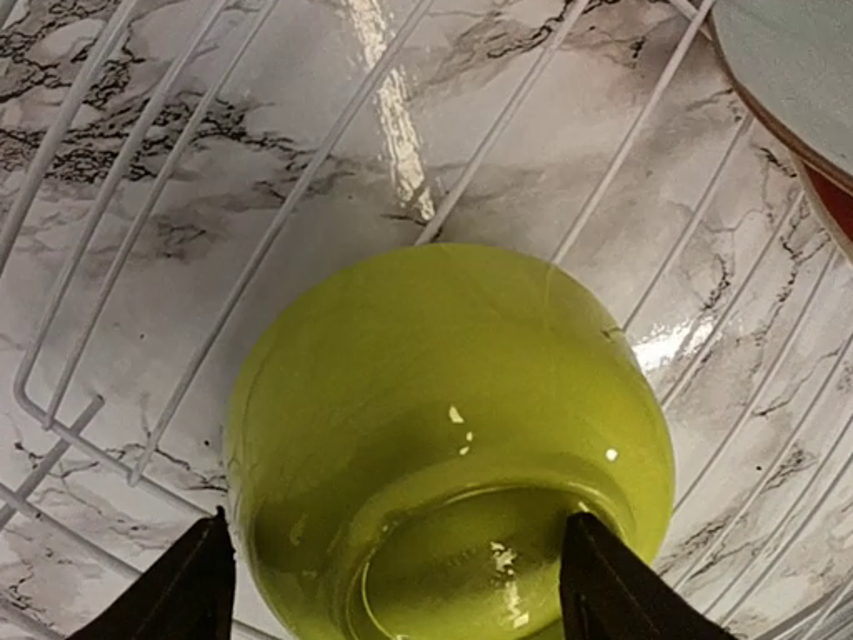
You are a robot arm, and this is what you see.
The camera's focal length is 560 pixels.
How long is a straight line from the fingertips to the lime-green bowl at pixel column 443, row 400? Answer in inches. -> That's about 1.2 inches.
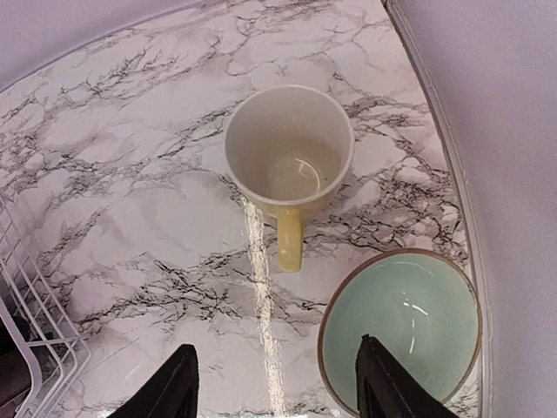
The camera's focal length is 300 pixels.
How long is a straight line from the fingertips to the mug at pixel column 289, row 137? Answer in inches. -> That's about 6.9 inches.
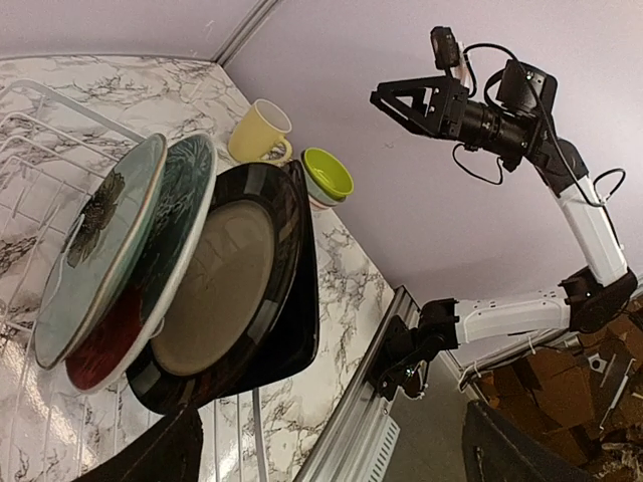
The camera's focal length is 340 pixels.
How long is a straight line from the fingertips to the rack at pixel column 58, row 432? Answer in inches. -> That's about 10.7 inches.
